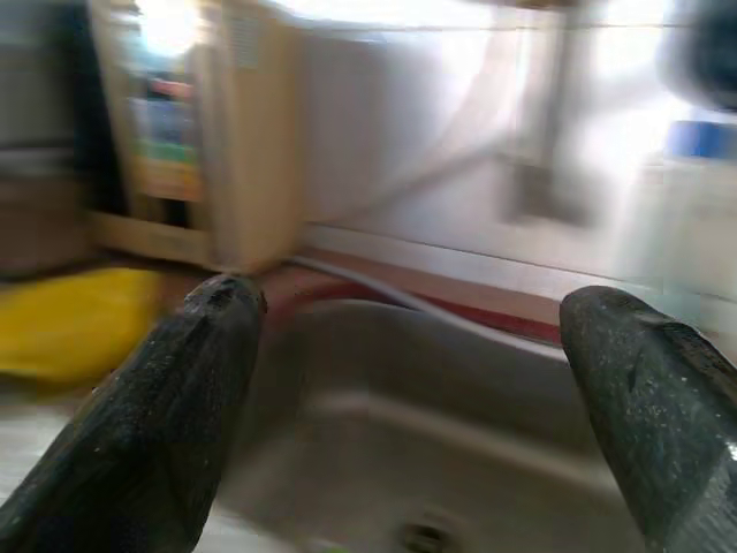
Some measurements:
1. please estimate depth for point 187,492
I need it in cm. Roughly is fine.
6
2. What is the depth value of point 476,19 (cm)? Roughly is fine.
47
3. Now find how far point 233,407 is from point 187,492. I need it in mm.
17
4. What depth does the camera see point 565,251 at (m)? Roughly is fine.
0.50
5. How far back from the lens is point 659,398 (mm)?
68
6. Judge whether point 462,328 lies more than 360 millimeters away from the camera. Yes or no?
yes
